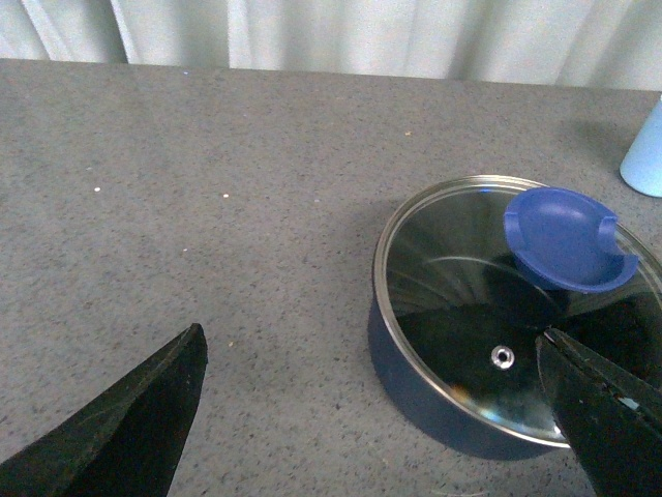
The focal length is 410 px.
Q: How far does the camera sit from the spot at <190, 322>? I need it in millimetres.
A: 297 millimetres.
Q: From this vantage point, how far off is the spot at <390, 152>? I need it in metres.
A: 0.429 metres.
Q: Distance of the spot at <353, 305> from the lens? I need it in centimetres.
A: 31.3 centimetres.
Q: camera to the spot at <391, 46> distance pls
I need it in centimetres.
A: 49.4 centimetres.
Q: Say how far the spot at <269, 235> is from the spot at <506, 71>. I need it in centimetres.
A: 38.5 centimetres.
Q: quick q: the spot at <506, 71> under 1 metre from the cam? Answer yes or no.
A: Yes.
